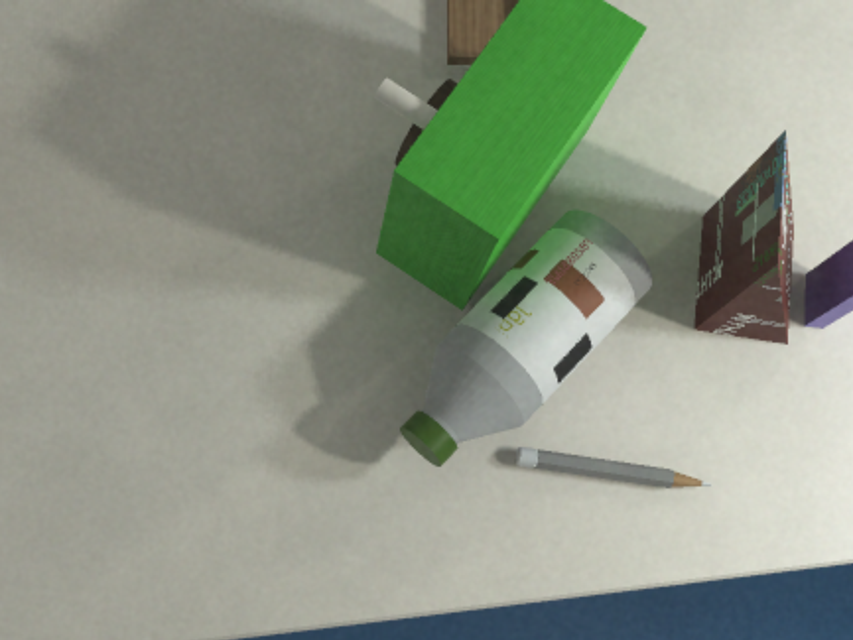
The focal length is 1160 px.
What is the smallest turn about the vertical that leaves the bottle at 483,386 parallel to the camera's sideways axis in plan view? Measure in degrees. 48 degrees
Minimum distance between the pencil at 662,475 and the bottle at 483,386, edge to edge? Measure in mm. 15 mm
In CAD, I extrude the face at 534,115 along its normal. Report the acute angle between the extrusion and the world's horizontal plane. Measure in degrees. 90 degrees
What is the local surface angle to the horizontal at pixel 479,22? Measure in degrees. 0 degrees
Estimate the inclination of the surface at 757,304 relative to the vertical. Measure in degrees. 0 degrees
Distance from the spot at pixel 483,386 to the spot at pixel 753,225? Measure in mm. 163 mm
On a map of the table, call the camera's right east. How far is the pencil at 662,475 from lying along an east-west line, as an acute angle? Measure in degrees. 7 degrees
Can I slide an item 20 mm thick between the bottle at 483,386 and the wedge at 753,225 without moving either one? Yes
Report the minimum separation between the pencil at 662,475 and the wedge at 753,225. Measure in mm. 85 mm
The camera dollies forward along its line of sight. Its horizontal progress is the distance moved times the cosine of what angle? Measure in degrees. 73 degrees
